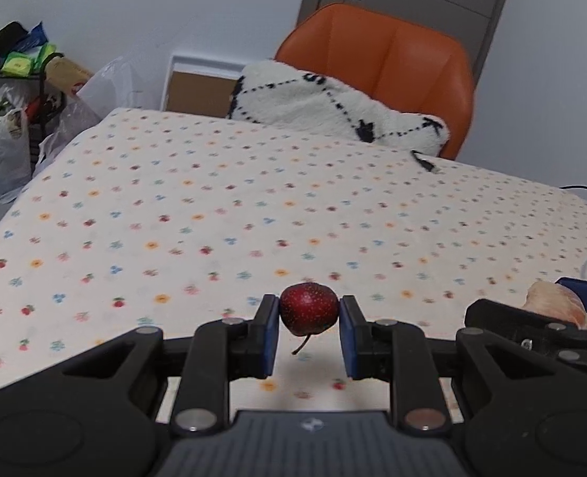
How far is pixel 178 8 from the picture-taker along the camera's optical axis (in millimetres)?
1330

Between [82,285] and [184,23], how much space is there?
4.926 ft

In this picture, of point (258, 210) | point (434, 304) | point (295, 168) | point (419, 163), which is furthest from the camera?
point (419, 163)

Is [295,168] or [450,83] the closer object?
[295,168]

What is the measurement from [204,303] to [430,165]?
0.346 metres

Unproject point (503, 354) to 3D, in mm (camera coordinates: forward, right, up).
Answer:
(84, 51, -30)

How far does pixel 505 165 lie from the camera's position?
1371 millimetres

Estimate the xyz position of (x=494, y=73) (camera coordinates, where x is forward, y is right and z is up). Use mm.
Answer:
(1442, 877, 710)

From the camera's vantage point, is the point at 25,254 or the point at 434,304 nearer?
the point at 25,254

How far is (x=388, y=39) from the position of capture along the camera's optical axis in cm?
82.9

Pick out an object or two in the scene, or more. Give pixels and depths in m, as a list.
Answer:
- small dark red fruit (308, 308): 0.145 m
- white patterned cushion (336, 108): 0.771 m
- floral tablecloth (220, 219): 0.288 m

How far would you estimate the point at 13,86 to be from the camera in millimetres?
1242

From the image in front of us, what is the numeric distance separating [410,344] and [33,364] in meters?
0.177

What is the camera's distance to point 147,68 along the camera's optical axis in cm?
146.5

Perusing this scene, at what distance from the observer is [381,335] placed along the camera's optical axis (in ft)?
0.354

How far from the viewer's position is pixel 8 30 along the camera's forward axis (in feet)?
3.763

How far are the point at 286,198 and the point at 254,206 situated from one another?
3.3 cm

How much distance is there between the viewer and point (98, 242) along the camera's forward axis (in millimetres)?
239
